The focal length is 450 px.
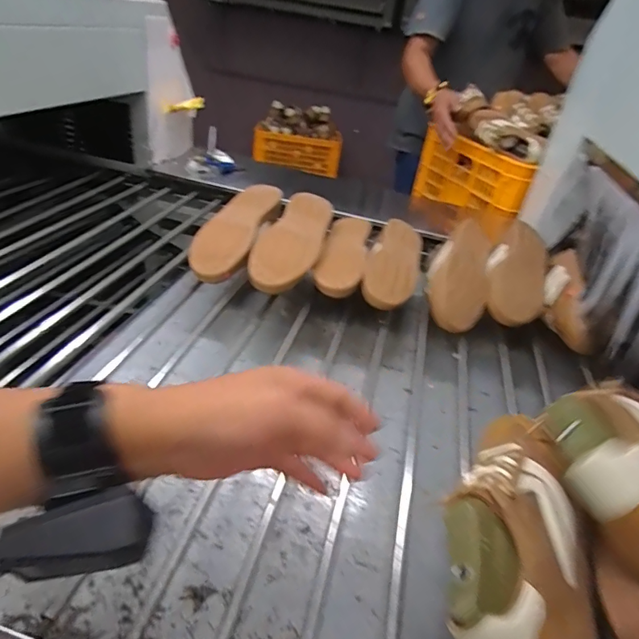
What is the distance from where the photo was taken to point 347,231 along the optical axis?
2.750 feet

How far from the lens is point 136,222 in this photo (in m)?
0.955

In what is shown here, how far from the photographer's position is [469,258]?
0.764m

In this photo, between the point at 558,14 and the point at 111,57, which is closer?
the point at 111,57

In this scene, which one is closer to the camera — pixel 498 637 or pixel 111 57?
pixel 498 637

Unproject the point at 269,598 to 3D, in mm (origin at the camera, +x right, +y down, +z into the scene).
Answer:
(-47, 262, 423)

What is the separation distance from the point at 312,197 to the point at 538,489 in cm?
61.3

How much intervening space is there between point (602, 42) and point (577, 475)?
2.966ft

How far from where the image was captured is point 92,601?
0.403 meters

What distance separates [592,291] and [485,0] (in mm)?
1080

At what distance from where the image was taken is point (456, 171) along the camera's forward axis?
50.68 inches

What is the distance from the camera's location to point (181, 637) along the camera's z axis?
15.37 inches

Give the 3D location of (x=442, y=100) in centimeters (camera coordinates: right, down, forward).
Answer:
(31.8, -56.7, 116.7)

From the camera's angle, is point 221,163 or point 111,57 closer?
point 111,57

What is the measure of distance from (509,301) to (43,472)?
694 mm

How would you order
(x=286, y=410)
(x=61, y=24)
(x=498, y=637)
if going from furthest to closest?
(x=61, y=24) → (x=498, y=637) → (x=286, y=410)

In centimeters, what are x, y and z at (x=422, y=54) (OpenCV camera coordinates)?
(29.9, -76.6, 130.6)

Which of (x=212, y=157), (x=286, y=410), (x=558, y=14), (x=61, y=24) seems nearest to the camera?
(x=286, y=410)

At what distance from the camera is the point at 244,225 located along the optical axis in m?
0.796

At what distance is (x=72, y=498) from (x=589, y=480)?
360 mm

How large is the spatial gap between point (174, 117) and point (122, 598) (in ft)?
3.501

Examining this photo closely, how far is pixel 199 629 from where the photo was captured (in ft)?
1.304

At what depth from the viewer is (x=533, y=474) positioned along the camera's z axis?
1.432ft
